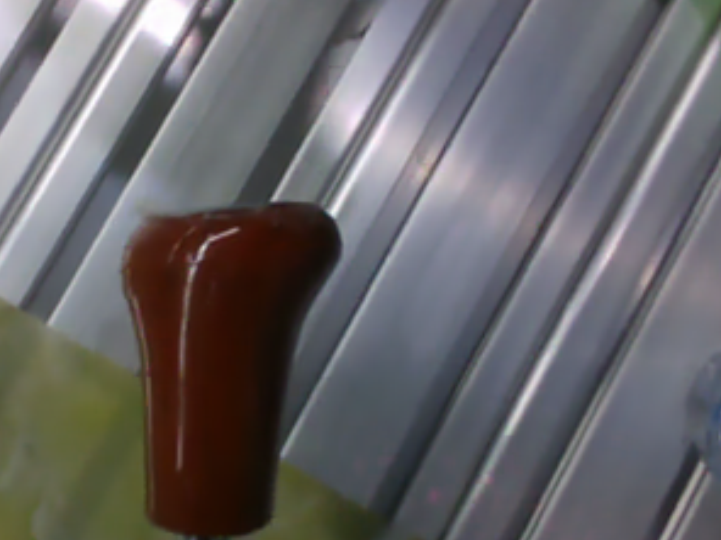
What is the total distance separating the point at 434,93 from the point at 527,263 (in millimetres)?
60

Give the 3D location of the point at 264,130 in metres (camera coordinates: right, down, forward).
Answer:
(-0.029, -0.043, 0.332)

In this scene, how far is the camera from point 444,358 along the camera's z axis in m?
0.342

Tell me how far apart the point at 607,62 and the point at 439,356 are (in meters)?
0.107

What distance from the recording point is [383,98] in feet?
1.119

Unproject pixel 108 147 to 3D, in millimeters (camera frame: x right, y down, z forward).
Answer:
(-75, -37, 321)

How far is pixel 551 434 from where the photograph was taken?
34.9 cm

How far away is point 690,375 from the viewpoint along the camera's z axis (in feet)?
1.180

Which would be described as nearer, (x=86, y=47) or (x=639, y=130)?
(x=86, y=47)

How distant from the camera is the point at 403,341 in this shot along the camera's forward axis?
1.113 ft

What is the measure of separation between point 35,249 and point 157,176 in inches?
1.66

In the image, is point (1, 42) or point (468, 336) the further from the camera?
point (468, 336)

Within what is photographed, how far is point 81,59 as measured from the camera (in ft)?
1.050

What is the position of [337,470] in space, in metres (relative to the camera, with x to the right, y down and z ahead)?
(-0.007, 0.060, 0.333)

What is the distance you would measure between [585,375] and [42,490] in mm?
168

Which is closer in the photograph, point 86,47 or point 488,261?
point 86,47

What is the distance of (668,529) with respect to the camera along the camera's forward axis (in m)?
0.356

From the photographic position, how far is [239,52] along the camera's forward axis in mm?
331

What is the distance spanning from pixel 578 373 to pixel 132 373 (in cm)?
13.7

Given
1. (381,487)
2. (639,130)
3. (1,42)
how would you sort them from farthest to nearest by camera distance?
(639,130) → (381,487) → (1,42)

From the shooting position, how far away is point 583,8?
35.7 cm

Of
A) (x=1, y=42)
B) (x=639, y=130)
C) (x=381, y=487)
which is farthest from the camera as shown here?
(x=639, y=130)

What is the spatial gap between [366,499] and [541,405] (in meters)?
0.062
